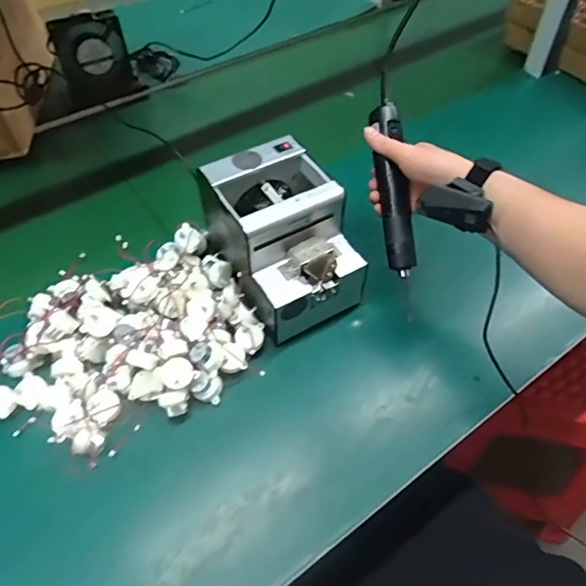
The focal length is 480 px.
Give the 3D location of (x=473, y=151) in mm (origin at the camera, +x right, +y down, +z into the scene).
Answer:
(441, -345, 1185)

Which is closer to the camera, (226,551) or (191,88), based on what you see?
(226,551)

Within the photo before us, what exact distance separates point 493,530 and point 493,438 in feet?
0.97

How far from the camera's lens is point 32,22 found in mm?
914

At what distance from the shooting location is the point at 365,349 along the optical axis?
60.7 cm

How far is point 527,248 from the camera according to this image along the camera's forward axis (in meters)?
0.46

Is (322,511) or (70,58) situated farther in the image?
(70,58)

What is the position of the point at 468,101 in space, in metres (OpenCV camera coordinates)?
(0.380, -0.415, 1.049)

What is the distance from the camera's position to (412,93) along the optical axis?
1134mm

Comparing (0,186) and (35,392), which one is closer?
(35,392)

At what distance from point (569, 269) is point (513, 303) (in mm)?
204

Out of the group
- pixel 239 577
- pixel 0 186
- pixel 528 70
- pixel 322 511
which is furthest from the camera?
pixel 528 70

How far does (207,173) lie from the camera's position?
541 millimetres

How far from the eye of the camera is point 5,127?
29.99 inches

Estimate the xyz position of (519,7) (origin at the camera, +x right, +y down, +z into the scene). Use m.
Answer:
(0.447, -0.562, 0.955)

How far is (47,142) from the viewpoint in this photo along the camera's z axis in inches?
32.86

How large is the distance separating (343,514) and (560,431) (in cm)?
51.2

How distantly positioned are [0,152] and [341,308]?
61.4 centimetres

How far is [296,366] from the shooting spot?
0.57 meters

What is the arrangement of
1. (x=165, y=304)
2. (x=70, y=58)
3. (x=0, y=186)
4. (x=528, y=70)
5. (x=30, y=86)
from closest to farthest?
(x=165, y=304)
(x=30, y=86)
(x=0, y=186)
(x=70, y=58)
(x=528, y=70)

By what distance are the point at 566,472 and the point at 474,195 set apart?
65.8 centimetres

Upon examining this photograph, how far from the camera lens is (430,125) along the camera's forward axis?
45.50 inches

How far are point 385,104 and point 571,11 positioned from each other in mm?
712
